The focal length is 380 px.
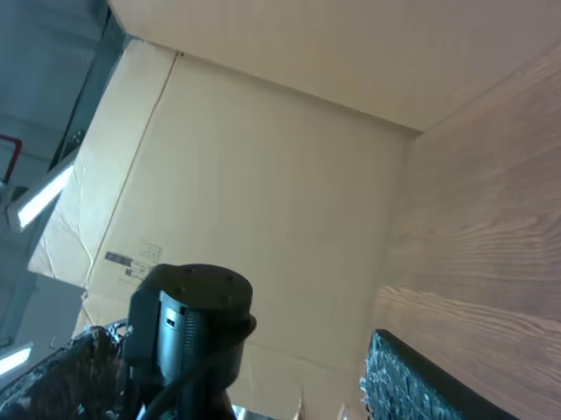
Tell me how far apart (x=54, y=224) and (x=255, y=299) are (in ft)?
1.80

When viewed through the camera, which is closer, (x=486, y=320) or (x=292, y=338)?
(x=486, y=320)

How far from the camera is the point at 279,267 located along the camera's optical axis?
0.95 metres

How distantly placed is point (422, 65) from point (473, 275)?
363 millimetres

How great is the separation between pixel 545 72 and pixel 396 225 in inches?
17.56

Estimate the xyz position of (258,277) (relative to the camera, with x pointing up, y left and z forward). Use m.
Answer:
(-0.166, 0.056, 0.941)

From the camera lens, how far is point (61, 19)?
134.00 inches

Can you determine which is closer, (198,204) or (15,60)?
(198,204)

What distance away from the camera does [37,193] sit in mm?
2944

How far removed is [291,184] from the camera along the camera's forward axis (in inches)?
38.36

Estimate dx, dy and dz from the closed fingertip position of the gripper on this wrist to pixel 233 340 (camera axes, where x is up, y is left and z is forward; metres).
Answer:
(-0.039, 0.018, 0.119)

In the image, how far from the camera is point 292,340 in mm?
931

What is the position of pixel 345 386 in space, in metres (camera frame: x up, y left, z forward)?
(-0.425, -0.153, 0.927)

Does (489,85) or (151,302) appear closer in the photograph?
(151,302)

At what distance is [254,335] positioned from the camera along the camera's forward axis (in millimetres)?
924

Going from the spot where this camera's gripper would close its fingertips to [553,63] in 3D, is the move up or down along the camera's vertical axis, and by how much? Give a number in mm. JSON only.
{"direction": "up", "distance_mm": 239}

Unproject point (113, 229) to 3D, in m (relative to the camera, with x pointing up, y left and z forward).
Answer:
(-0.049, 0.423, 0.925)

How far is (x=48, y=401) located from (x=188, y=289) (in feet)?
0.53

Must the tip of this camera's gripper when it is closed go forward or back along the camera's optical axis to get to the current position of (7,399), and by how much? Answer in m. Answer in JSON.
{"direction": "back", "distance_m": 0.040}

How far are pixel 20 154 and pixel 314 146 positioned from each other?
340.9cm

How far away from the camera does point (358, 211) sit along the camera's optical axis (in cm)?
98.5

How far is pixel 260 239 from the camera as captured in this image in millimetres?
952

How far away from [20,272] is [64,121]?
146.7cm

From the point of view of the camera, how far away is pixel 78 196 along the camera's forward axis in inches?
36.67

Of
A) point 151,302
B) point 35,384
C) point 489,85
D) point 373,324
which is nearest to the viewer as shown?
point 35,384

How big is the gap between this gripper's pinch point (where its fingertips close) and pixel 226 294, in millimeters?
130

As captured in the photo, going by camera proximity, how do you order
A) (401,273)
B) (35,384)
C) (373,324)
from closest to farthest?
(35,384)
(401,273)
(373,324)
